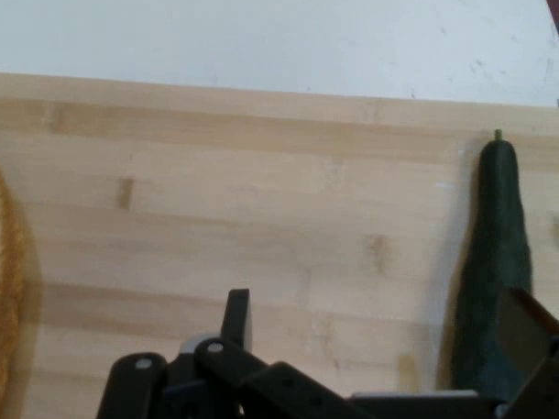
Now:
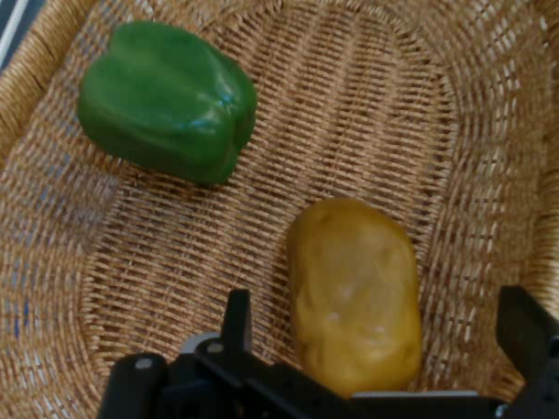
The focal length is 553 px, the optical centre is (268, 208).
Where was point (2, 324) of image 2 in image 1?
out of view
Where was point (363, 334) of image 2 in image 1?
out of view
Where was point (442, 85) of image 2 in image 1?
out of view
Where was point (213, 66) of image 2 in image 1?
out of view
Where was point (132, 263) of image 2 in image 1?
out of view
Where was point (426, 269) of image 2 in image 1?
out of view
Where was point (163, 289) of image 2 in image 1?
out of view
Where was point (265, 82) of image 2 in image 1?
out of view
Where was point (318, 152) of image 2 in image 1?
out of view
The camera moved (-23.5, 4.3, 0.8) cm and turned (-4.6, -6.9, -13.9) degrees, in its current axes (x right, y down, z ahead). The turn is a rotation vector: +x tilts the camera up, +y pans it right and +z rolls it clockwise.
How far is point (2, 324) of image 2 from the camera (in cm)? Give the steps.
Same point in image 1: out of view, so can't triangulate
Estimated depth ≈ 26.7 cm
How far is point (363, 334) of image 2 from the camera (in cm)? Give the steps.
Same point in image 1: out of view, so can't triangulate
Estimated depth ≈ 22.3 cm
